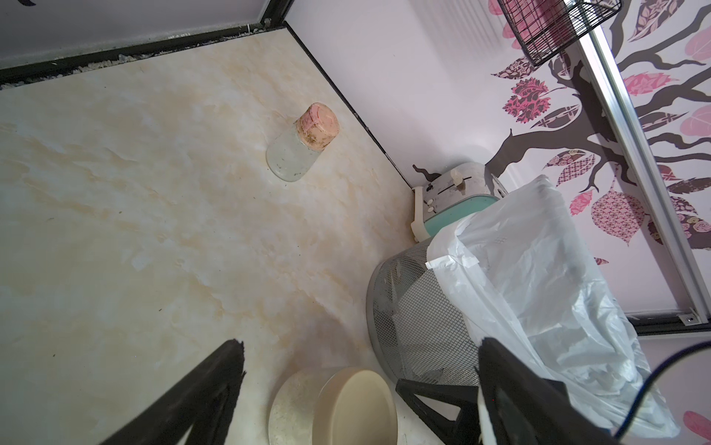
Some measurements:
**Need to know how much deeper the spot at (x=340, y=324) is than the moldy rice at (x=291, y=404). Measure in centimetres. Number only.**
12.5

**Need to know how much deeper the spot at (x=623, y=89) is than the spot at (x=74, y=107). Measure in centimetres. Number only.**
19.0

**Need to know how much deeper the spot at (x=541, y=110) is than the spot at (x=174, y=342). Measure in centimetres. Number only.**
29.0

**Need to know how much deeper the spot at (x=626, y=177) is than the spot at (x=73, y=94). Measure in centimetres. Number only.**
30.3

**Distance between the moldy rice at (x=291, y=404) and the spot at (x=74, y=107) please
Measure in centimetres. Number only.**
33.7

